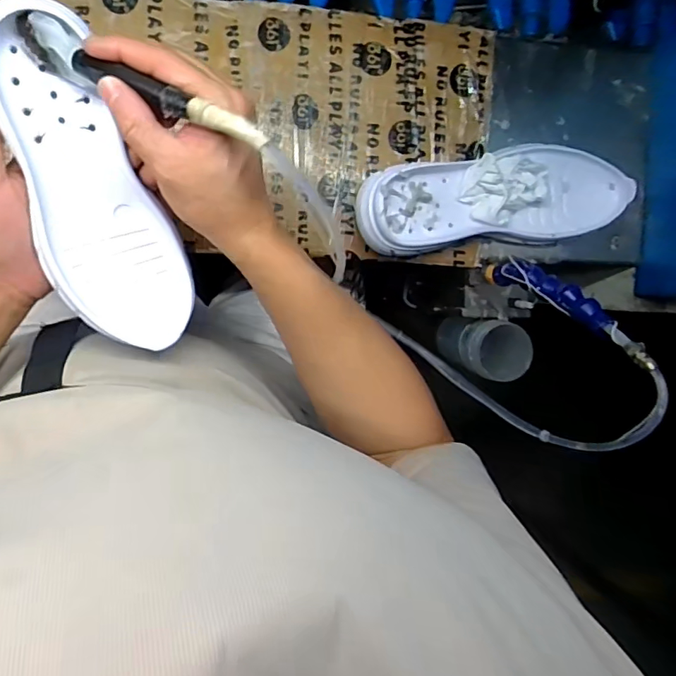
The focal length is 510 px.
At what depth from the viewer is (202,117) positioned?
0.886ft

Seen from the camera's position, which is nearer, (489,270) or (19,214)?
(19,214)

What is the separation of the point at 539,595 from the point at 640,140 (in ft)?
1.783

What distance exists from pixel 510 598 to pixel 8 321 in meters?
0.342

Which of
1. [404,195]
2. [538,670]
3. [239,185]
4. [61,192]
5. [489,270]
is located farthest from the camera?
[489,270]

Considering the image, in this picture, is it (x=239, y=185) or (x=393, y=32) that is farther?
(x=393, y=32)

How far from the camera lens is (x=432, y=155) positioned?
0.516 metres

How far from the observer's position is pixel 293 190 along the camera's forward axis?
1.649 ft

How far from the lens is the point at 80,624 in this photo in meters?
0.174

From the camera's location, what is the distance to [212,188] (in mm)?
296

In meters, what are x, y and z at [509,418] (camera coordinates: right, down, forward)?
(0.166, 0.077, 0.516)

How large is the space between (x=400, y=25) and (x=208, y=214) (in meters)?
0.350

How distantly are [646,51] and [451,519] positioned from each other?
62.3 cm

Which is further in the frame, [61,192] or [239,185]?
[61,192]

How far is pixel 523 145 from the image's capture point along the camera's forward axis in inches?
21.42

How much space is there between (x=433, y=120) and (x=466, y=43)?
9.0 cm

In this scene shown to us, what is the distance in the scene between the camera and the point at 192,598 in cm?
18.5

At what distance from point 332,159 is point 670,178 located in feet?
1.207

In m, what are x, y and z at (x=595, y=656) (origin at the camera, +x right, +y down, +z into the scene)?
(0.103, 0.127, 0.221)

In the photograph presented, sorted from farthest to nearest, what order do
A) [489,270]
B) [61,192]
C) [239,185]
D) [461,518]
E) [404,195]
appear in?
[489,270] → [404,195] → [61,192] → [239,185] → [461,518]

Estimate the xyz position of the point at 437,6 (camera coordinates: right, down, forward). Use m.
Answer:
(0.111, -0.371, 0.551)

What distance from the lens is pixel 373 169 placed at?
511 mm

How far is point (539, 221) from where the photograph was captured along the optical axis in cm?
55.3
